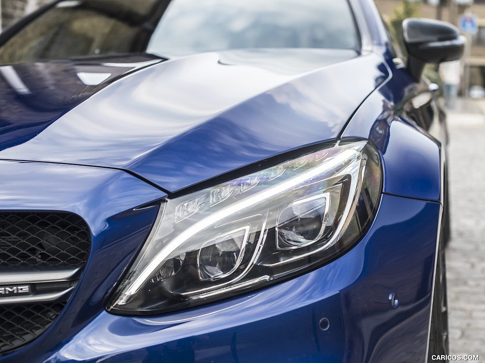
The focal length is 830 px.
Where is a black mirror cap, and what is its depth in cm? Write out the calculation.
Position in the image: (430, 43)
Edges: (405, 45), (465, 39)
Apparent size = √((465 − 405)² + (45 − 39)²) = 60 px
Actual size ≈ 20.0 cm
Distance from the camera = focal length × actual size ÷ apparent size = 830 × 20.0 ÷ 60 = 276.7 cm
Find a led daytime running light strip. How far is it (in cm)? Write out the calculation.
Position in the image: (229, 212)
Edges: (116, 303), (353, 148)
Apparent size = √((353 − 116)² + (303 − 148)²) = 283 px
Actual size ≈ 56.3 cm
Distance from the camera = focal length × actual size ÷ apparent size = 830 × 56.3 ÷ 283 = 165.1 cm
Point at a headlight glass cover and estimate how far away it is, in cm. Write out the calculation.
Position in the image: (255, 229)
Edges: (107, 306), (379, 171)
Apparent size = √((379 − 107)² + (306 − 171)²) = 304 px
Actual size ≈ 60.1 cm
Distance from the camera = focal length × actual size ÷ apparent size = 830 × 60.1 ÷ 304 = 164.1 cm
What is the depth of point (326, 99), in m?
1.953
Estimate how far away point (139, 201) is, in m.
1.608
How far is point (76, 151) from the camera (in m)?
1.705
